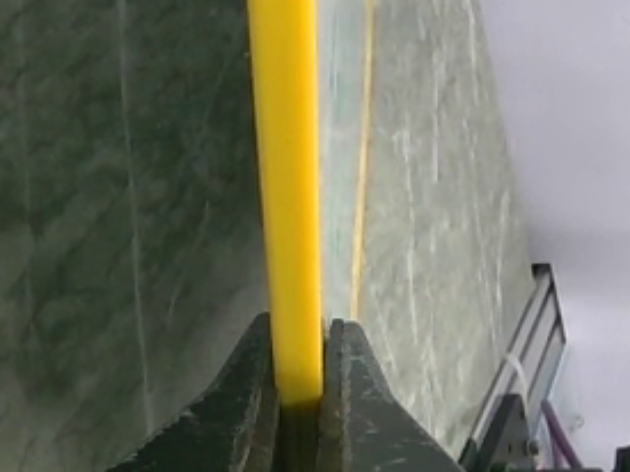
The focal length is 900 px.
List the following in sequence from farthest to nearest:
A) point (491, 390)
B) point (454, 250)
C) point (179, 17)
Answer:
point (491, 390)
point (454, 250)
point (179, 17)

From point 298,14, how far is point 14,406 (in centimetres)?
15.4

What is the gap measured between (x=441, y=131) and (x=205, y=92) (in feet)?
0.834

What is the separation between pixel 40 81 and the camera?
0.224m

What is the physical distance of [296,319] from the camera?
0.101m

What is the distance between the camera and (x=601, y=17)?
64.9 cm

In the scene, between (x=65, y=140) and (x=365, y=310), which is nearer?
(x=65, y=140)

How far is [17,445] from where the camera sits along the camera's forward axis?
20.4 centimetres

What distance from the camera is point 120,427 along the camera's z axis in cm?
23.6

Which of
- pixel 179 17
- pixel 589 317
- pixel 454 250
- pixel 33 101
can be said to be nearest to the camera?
pixel 33 101

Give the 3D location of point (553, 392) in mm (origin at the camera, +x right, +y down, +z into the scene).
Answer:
(184, 121, 685)

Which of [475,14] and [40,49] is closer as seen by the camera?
[40,49]

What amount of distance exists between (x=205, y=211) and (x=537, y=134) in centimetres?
46.9

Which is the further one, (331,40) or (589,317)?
(589,317)

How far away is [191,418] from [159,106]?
183mm

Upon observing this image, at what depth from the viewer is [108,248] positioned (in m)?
0.241

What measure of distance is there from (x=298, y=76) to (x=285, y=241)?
1.9 centimetres

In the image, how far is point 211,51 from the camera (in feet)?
0.984

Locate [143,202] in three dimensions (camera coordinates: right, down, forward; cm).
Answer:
(-4.8, -0.9, 25.6)

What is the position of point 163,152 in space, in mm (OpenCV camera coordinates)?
(-45, -25, 269)

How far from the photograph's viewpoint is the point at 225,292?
29.0cm

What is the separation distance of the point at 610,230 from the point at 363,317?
0.392 metres

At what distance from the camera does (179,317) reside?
0.873 feet
